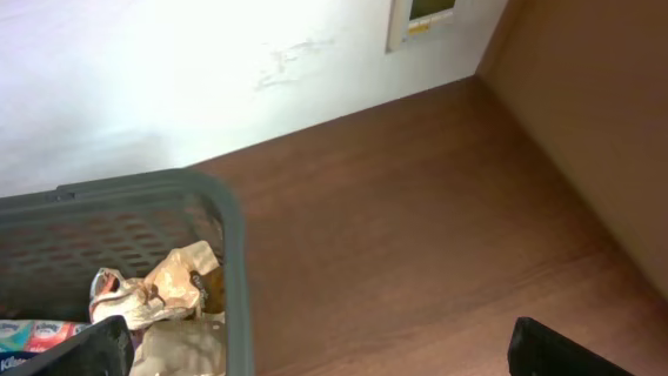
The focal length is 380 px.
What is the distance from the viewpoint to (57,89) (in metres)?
0.486

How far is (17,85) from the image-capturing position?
46.1cm

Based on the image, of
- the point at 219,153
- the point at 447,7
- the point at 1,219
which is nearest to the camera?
the point at 1,219

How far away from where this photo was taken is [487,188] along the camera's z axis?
68.0 centimetres

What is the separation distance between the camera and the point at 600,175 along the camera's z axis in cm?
63.2

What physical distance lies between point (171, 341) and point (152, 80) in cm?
35.1

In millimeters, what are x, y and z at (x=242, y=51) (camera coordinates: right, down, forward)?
(-132, -198, 553)

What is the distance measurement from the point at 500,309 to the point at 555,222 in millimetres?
189

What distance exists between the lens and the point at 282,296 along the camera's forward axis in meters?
0.579

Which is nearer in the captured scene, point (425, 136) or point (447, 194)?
point (447, 194)

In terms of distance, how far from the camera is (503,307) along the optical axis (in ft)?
1.884

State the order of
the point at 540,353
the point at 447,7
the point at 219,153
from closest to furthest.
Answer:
the point at 540,353
the point at 447,7
the point at 219,153

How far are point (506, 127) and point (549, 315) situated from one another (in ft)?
1.172

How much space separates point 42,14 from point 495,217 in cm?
68.4

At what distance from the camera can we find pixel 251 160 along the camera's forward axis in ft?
2.331

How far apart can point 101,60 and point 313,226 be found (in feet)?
1.257

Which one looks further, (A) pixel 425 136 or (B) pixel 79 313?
(A) pixel 425 136

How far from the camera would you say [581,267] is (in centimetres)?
60.7

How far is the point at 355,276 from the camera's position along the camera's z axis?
596mm

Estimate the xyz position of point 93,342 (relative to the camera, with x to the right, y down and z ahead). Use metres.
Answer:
(-0.051, 0.033, 0.077)

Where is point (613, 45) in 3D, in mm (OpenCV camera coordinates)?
(397, -203, 556)

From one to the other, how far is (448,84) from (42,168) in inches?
29.81

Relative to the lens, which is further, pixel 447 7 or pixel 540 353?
pixel 447 7
